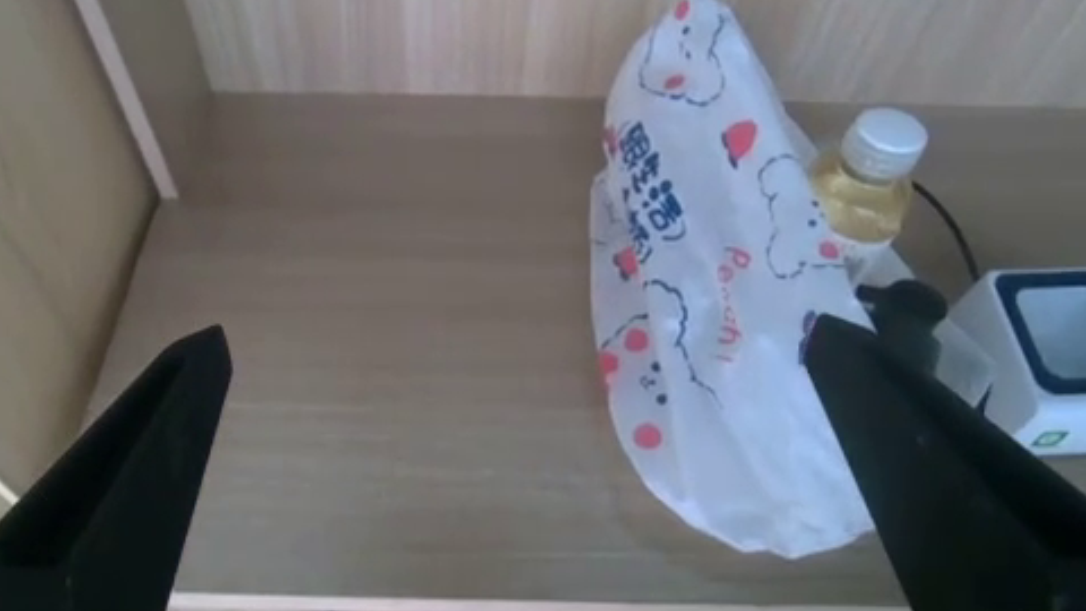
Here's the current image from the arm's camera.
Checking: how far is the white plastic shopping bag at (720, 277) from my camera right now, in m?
0.430 metres
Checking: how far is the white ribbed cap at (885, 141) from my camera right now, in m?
0.401 metres
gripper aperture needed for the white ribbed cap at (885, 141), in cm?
3.9 centimetres
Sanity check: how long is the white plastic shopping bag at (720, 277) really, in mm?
356 millimetres
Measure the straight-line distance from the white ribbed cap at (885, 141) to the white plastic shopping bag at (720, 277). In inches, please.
4.3 inches
